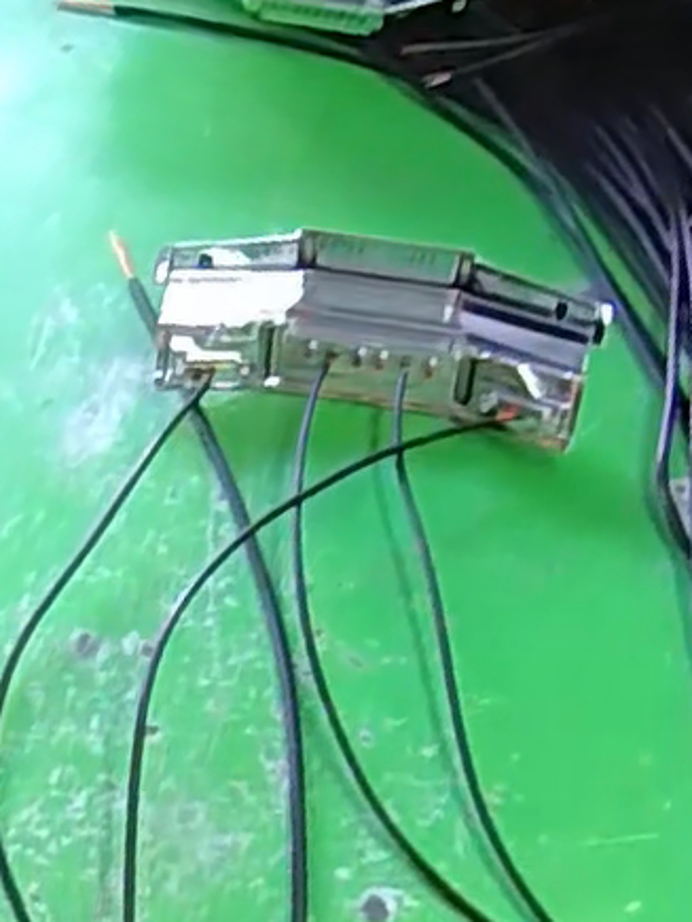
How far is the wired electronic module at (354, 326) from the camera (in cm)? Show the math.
Edge pixels: (153, 279), (596, 347)
Actual span ≈ 10.4 cm
Span in pixels = √((596 - 153)² + (347 - 279)²) = 448 px
Focal length ≈ 1290 px
Distance from the camera = focal length × actual span / span in pixels = 1290 × 10.4 / 448 = 29.9 cm
